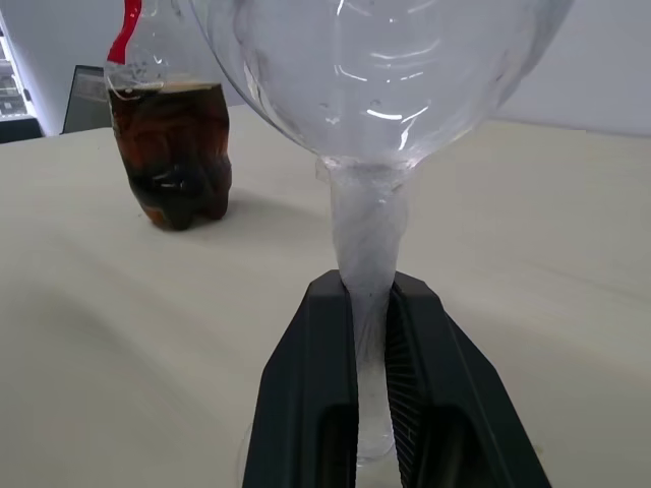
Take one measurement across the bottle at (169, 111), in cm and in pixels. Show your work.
Real span: about 7.3 cm
Endpoints: (113, 121), (224, 103)
Span in pixels = sqrt((224 - 113)^2 + (121 - 103)^2) = 112 px
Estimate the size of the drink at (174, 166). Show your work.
Real span: about 10.2 cm
Endpoints: (167, 85), (180, 229)
Span in pixels = sqrt((180 - 167)^2 + (229 - 85)^2) = 145 px
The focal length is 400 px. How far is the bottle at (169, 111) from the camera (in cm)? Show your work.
Distance = focal length * real span / span in pixels = 400 * 7.3 / 112 = 26.1 cm
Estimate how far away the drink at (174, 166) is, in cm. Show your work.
Distance = focal length * real span / span in pixels = 400 * 10.2 / 145 = 28.1 cm
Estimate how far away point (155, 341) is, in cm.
19.4
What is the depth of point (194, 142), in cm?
27.2
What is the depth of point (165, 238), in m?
0.303
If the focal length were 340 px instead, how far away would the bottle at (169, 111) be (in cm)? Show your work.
Distance = focal length * real span / span in pixels = 340 * 7.3 / 112 = 22.2 cm
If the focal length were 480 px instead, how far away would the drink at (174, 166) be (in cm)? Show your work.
Distance = focal length * real span / span in pixels = 480 * 10.2 / 145 = 33.8 cm
